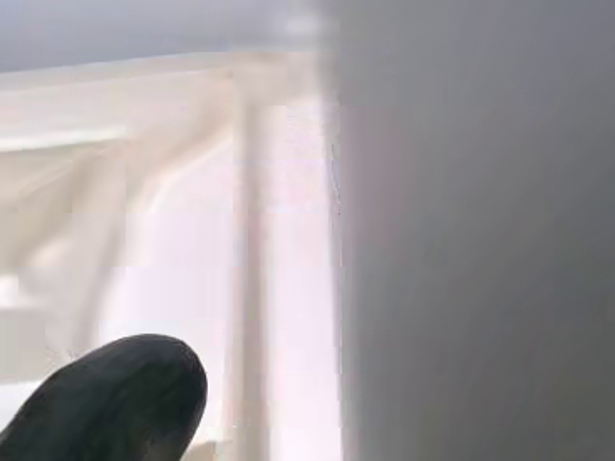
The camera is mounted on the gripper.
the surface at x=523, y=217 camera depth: 62 mm
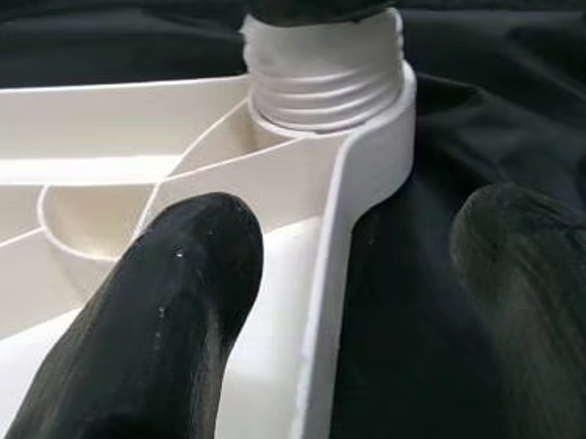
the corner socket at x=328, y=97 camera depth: 168 mm
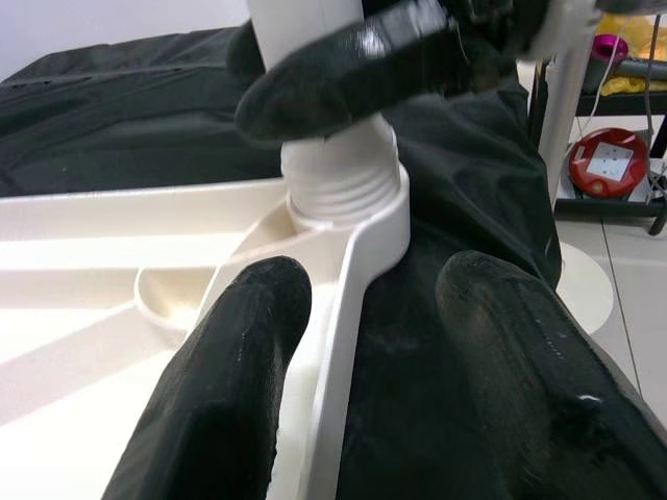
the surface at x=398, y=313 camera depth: 174 mm
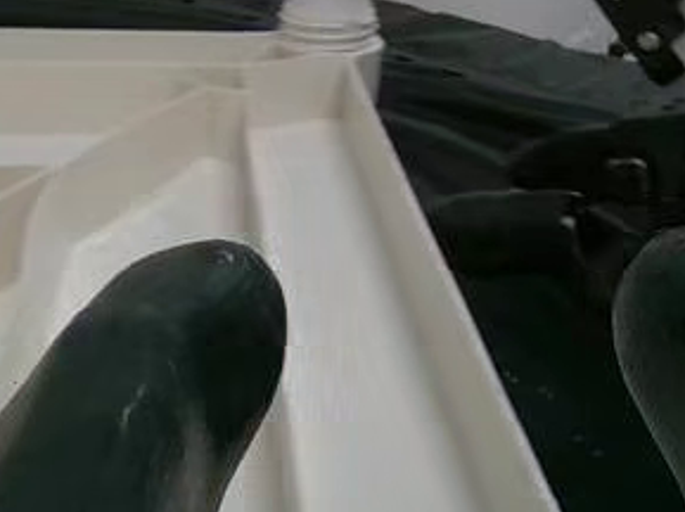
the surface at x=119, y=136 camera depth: 338 mm
